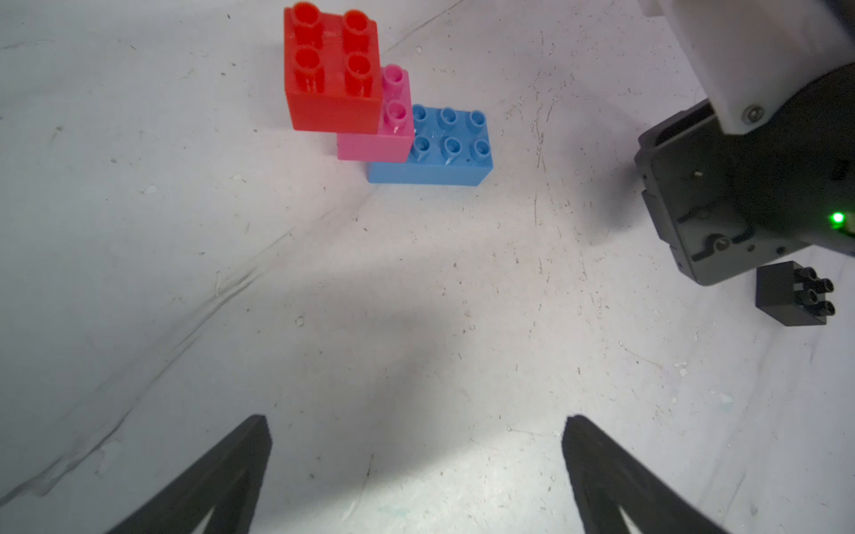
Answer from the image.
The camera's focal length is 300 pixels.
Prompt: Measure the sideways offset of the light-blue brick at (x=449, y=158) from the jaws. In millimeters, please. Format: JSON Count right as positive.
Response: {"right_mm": 14}

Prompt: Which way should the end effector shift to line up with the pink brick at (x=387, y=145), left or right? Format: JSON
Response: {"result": "left"}

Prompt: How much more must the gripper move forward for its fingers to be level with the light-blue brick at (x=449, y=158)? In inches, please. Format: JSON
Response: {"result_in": 3.6}

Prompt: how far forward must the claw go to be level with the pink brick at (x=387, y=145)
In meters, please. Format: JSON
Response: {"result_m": 0.073}

